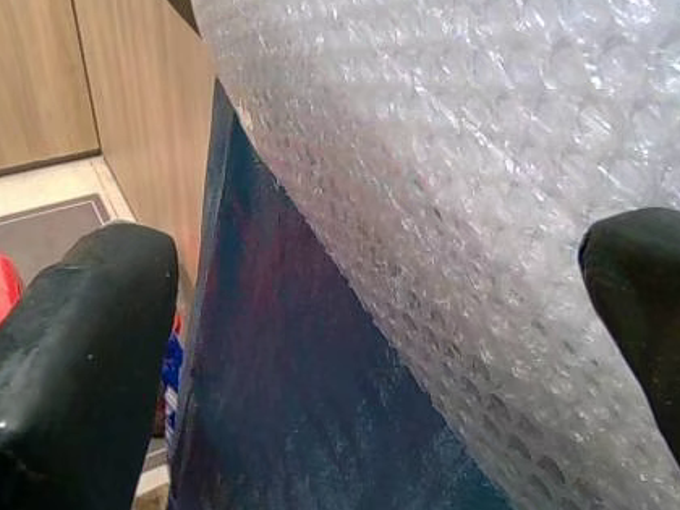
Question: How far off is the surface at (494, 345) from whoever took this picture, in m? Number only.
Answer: 0.142

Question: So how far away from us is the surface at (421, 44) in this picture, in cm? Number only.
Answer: 13.6

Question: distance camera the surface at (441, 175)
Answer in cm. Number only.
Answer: 14.0

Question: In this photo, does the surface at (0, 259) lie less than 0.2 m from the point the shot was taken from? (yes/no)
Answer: No.

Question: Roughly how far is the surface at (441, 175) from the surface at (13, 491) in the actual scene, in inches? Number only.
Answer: 4.2

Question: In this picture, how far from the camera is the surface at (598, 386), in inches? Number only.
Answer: 4.6

